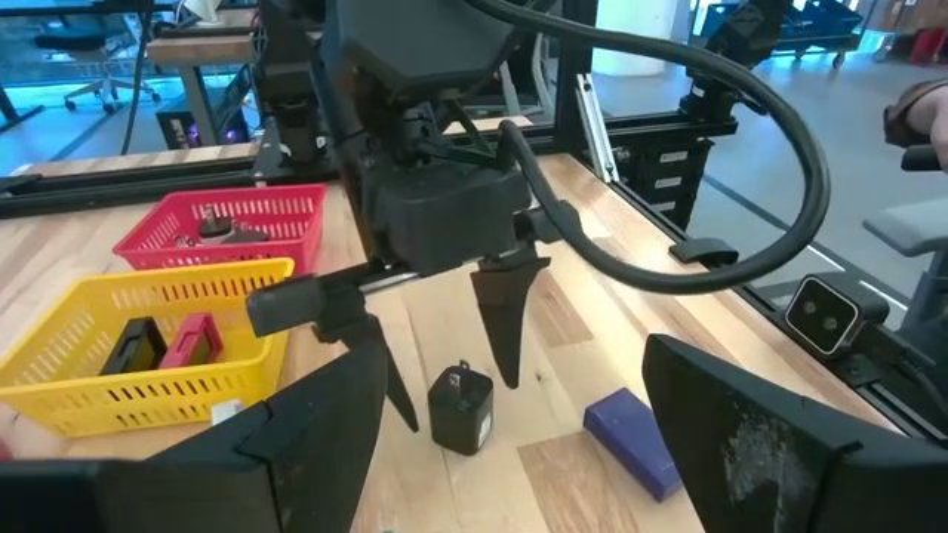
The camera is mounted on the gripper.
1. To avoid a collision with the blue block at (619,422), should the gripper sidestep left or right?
Left.
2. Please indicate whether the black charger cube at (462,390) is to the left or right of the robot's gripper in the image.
Left.
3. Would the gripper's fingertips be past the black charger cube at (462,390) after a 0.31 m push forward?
Yes.
